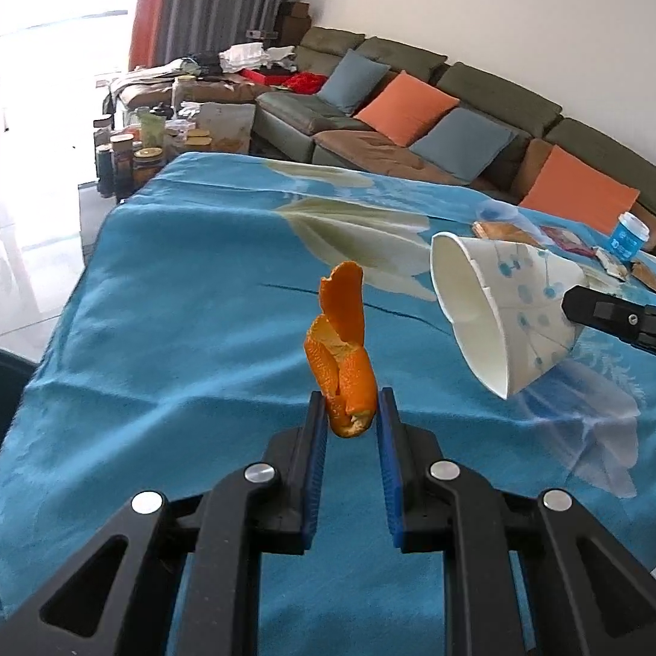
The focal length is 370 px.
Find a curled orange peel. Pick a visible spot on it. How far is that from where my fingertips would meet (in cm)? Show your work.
Where the fingertips would meet: at (350, 401), depth ≈ 13.1 cm
Curled orange peel: at (339, 359), depth ≈ 14.2 cm
Ahead = object depth - fingertip depth = 14.2 - 13.1 = 1.1 cm
Right of the fingertips ≈ -0.4 cm
Down from the fingertips ≈ -1.4 cm
Distance = sqrt(ahead^2 + right^2 + down^2) = sqrt(1.1^2 + (-0.4)^2 + (-1.4)^2) = 1.8 cm
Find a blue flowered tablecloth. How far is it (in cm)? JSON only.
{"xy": [201, 304], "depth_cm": 21.3}
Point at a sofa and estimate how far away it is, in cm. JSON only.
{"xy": [498, 97], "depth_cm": 154.7}
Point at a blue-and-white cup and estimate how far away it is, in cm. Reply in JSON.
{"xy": [630, 235], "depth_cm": 44.2}
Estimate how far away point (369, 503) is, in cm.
15.0
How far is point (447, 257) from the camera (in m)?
0.201
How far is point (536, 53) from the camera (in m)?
1.421
